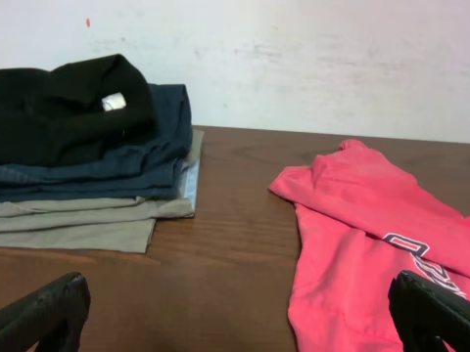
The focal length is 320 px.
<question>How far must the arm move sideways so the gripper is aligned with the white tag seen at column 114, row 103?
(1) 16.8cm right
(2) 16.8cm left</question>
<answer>2</answer>
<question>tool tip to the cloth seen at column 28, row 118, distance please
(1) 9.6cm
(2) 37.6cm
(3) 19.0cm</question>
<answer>2</answer>
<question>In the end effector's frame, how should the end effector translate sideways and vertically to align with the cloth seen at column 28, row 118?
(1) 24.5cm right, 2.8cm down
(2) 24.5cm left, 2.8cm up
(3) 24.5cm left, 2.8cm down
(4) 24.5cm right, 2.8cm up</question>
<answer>3</answer>
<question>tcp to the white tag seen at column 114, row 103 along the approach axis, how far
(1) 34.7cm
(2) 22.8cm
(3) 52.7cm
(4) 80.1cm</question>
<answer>1</answer>
